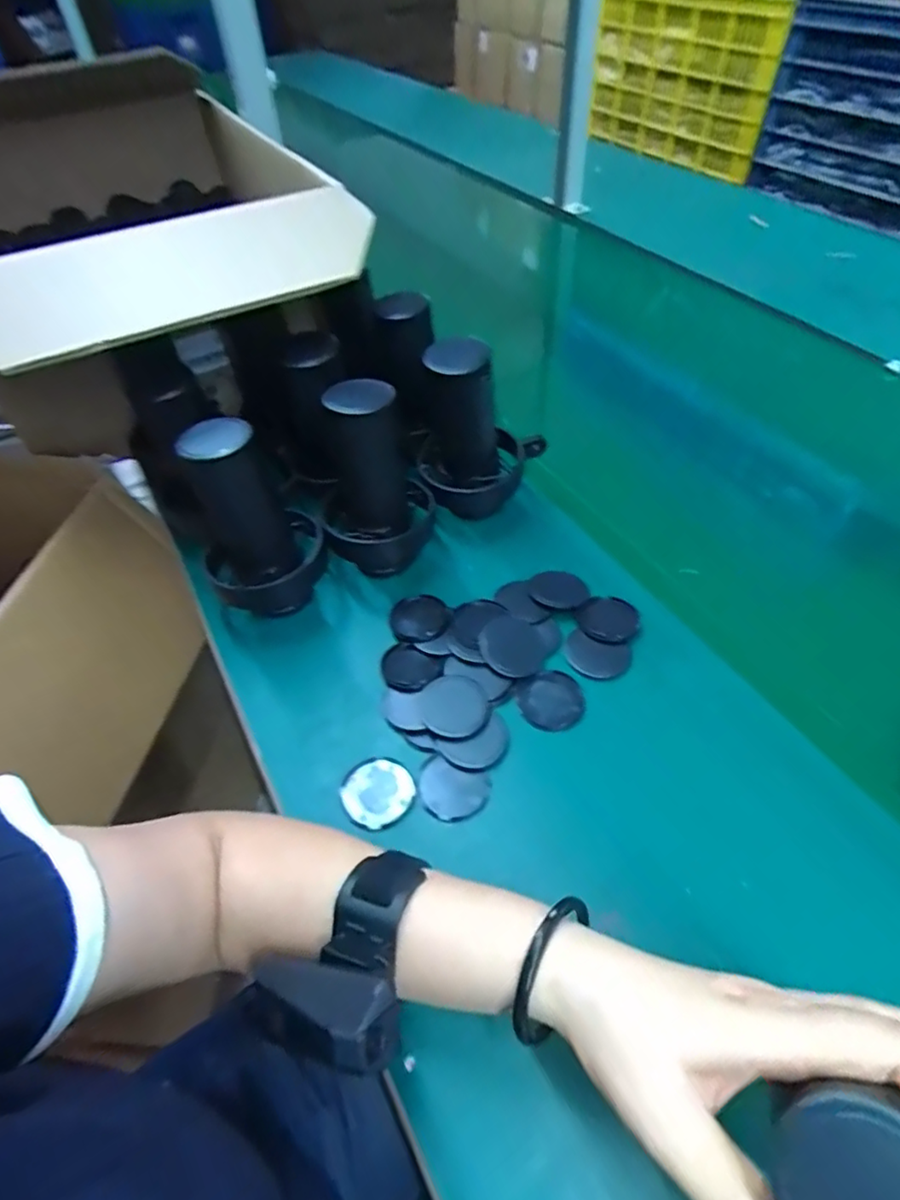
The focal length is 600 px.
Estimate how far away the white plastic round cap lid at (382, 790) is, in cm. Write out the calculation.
Edge pixels: (338, 794), (417, 794)
Actual size ≈ 5.4 cm
Size in the image = 417 - 338 = 79 px
Depth = focal length · actual size / size in the image = 600 · 5.4 / 79 = 41.0 cm
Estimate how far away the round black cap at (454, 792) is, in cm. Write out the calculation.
Edge pixels: (419, 775), (486, 803)
Actual size ≈ 5.0 cm
Size in the image = √((486 - 419)² + (803 - 775)²) = 73 px
Depth = focal length · actual size / size in the image = 600 · 5.0 / 73 = 41.1 cm
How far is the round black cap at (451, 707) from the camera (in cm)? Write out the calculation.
Edge pixels: (419, 707), (491, 707)
Actual size ≈ 5.3 cm
Size in the image = 491 - 419 = 72 px
Depth = focal length · actual size / size in the image = 600 · 5.3 / 72 = 44.2 cm
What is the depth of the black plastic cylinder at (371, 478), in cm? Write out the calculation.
Edge pixels: (376, 379), (380, 578)
Actual size ≈ 16.4 cm
Size in the image = √((380 - 376)² + (578 - 379)²) = 199 px
Depth = focal length · actual size / size in the image = 600 · 16.4 / 199 = 49.4 cm
